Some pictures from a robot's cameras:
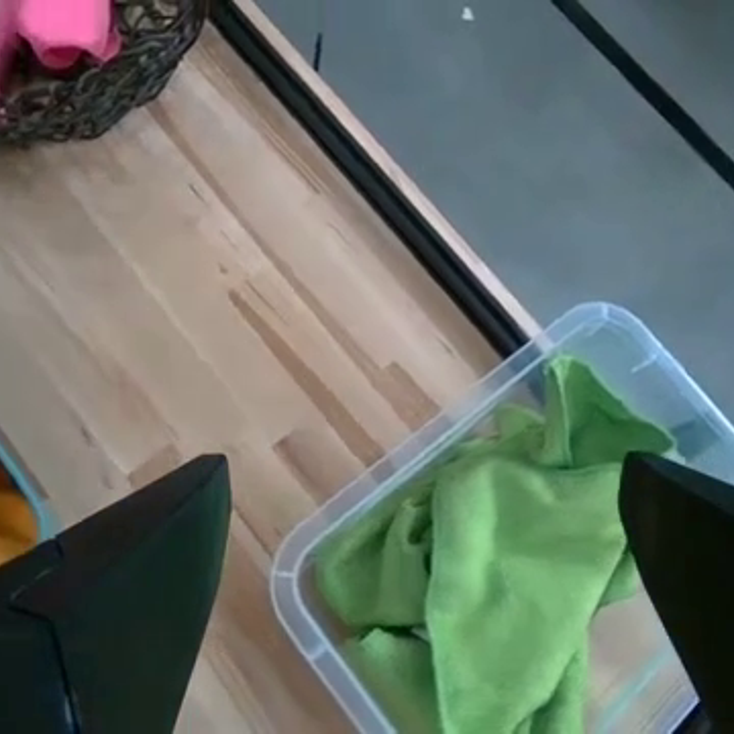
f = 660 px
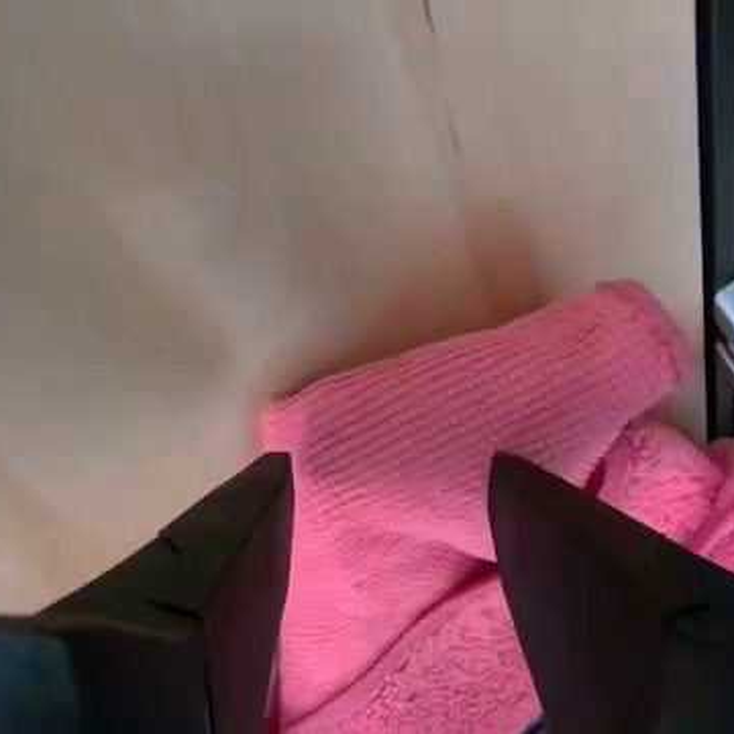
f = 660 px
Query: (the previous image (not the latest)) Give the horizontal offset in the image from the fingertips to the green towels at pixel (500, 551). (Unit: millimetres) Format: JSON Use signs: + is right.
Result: {"right_mm": 66}
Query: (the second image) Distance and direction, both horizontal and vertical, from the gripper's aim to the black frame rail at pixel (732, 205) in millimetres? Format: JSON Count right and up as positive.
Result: {"right_mm": 75, "up_mm": 41}
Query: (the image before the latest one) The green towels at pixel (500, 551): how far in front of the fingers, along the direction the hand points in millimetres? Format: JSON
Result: {"result_mm": 234}
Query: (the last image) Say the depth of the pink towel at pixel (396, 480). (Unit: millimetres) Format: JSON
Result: {"result_mm": 117}
